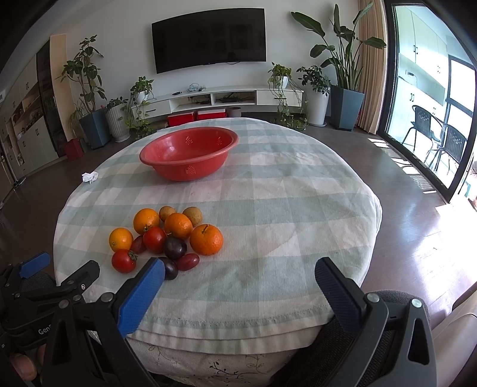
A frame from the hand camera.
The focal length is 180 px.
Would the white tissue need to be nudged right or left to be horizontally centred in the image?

right

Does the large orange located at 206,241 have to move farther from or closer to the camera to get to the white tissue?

farther

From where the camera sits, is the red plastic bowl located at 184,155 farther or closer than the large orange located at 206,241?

farther

